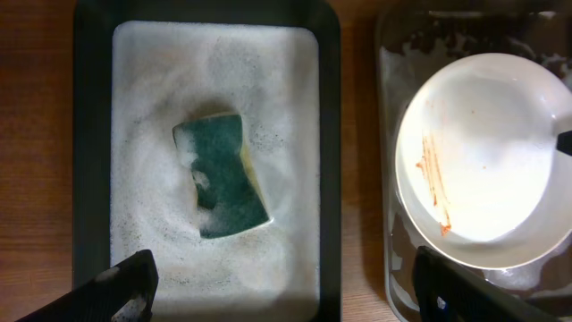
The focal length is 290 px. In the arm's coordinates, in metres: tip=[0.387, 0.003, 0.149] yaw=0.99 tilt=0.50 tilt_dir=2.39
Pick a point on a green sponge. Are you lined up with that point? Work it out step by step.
Green sponge: at (211, 147)
Spot straight below the gripper: (269, 213)
Gap right in the image ≈ -0.043 m
Gap up in the image ≈ 0.049 m
Image right, in the arm's axes = (cos(yaw), sin(yaw)) = (cos(0.99), sin(0.99)) = (0.549, 0.836)
Image up, in the arm's axes = (-sin(yaw), cos(yaw)) = (-0.836, 0.549)
Move = gap right × image right + gap up × image up = -0.043 × (0.549, 0.836) + 0.049 × (-0.836, 0.549) = (-0.065, -0.009) m
Goal = tip + move = (0.387, 0.003) + (-0.065, -0.009) = (0.322, -0.006) m
Distance to move = √((-0.065)² + (-0.009)²) = 0.066 m
Lined up (within 0.02 m)? 0.066 ≥ 0.02, so no
